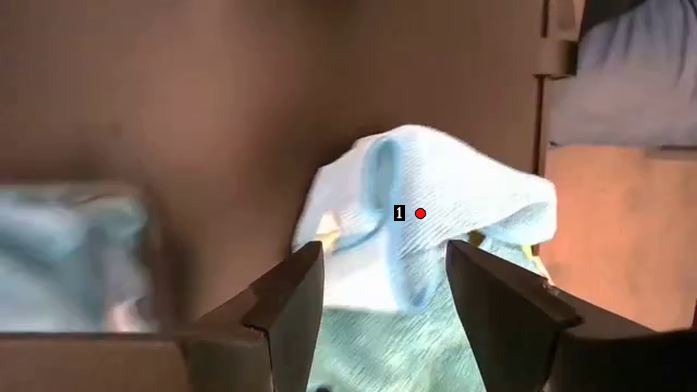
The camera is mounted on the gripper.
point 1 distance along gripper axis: 6.3 centimeters
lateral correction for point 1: right
